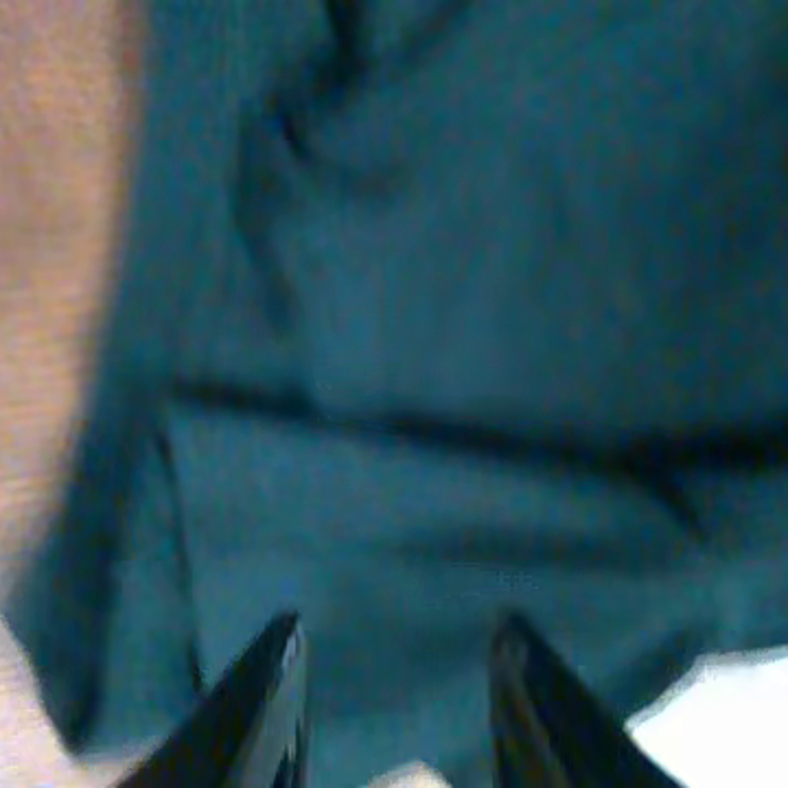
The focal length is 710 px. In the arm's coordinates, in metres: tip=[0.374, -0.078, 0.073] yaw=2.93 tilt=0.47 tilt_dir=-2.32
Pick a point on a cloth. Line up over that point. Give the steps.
Cloth: pixel (605, 340)
Where the gripper would land: (316, 512)
Gap right in the picture ≈ 0.080 m
Gap up in the picture ≈ 0.044 m
Picture right, in the arm's axes = (cos(yaw), sin(yaw)) = (cos(2.93), sin(2.93)) = (-0.978, 0.210)
Picture up, in the arm's axes = (-sin(yaw), cos(yaw)) = (-0.210, -0.978)
Move = gap right × picture right + gap up × picture up = 0.080 × (-0.978, 0.210) + 0.044 × (-0.210, -0.978) = (-0.087, -0.026) m
Goal = tip + move = (0.374, -0.078) + (-0.087, -0.026) = (0.287, -0.104) m
Length of the move = √((-0.087)² + (-0.026)²) = 0.091 m
Already lined up (within 0.02 m)? 0.091 ≥ 0.02, so no
